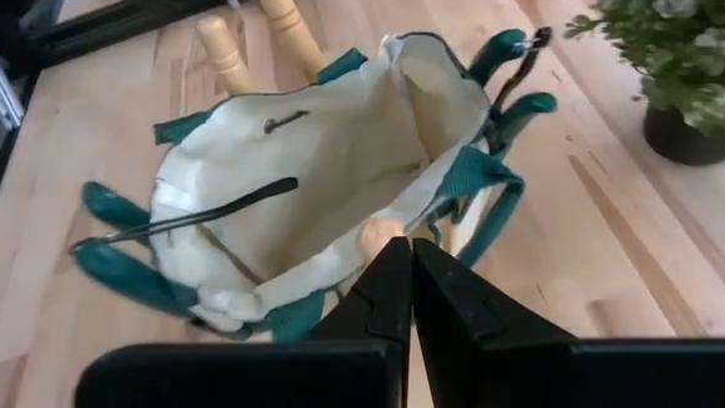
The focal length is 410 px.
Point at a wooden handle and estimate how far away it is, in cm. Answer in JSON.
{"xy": [216, 39], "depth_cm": 21.7}
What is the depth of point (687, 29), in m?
0.196
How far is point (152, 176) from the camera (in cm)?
43.0
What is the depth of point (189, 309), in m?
0.186
